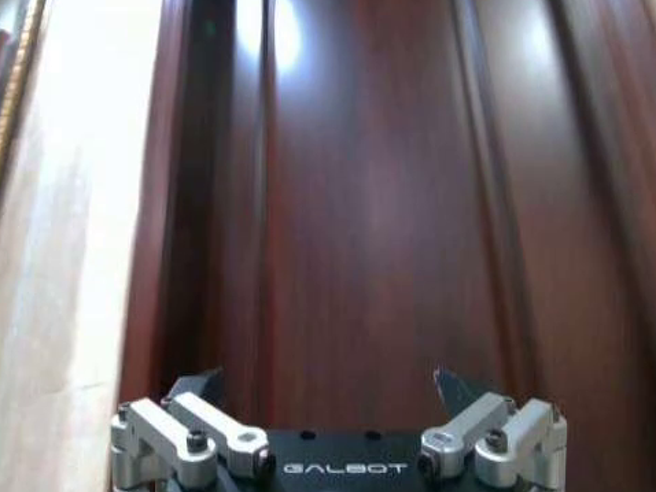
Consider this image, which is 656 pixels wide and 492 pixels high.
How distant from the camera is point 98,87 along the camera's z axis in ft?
3.53

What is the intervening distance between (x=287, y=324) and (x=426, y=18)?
47.8 cm

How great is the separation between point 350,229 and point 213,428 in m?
0.63

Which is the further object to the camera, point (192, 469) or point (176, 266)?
point (176, 266)

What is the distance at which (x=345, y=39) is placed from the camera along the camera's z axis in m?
0.88

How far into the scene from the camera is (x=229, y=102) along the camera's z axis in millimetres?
990

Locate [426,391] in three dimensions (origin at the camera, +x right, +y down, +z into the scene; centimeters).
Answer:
(13.7, 15.1, 63.1)

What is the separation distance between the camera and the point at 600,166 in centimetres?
57.3

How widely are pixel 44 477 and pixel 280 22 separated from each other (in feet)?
2.72

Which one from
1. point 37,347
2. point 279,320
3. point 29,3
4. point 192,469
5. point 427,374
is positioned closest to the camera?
point 192,469

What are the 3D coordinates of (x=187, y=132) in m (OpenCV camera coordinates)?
(-0.291, -0.178, 0.907)

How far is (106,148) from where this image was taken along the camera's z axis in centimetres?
98.5

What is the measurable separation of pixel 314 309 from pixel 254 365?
133 mm

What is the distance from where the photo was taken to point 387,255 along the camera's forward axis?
715 mm

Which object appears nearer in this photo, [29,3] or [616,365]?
[616,365]

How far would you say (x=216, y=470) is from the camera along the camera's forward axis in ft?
0.41

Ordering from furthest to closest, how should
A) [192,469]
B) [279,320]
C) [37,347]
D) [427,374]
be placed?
1. [37,347]
2. [279,320]
3. [427,374]
4. [192,469]

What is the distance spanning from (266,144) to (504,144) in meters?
0.45

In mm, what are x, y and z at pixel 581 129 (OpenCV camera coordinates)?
(347, -121, 619)

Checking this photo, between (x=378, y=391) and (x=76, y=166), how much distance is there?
0.82 metres

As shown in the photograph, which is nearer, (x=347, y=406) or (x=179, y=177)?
(x=347, y=406)

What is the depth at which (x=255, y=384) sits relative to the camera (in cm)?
76.1

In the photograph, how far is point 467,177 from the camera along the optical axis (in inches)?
26.95
